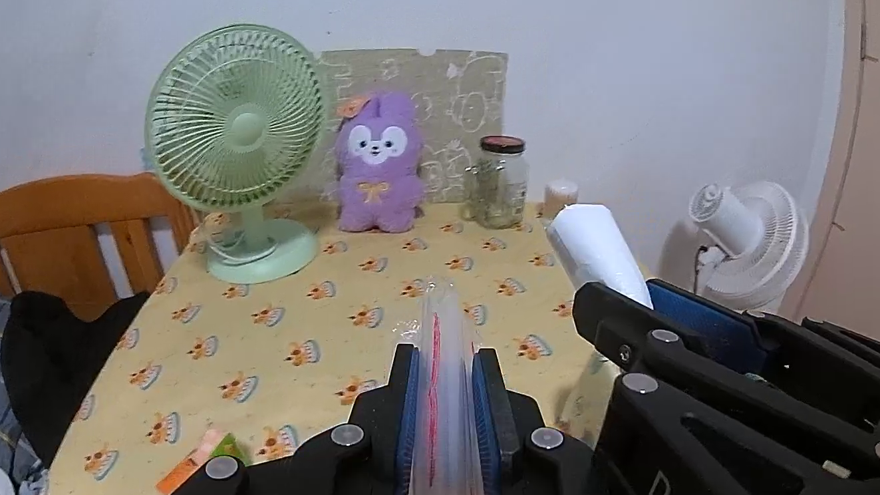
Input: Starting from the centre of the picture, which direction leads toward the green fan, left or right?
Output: Left
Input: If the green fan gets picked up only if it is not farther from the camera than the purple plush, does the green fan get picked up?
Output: Yes
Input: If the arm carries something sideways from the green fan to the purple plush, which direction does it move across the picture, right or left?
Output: Right
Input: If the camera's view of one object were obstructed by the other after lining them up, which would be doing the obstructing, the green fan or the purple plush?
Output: The green fan
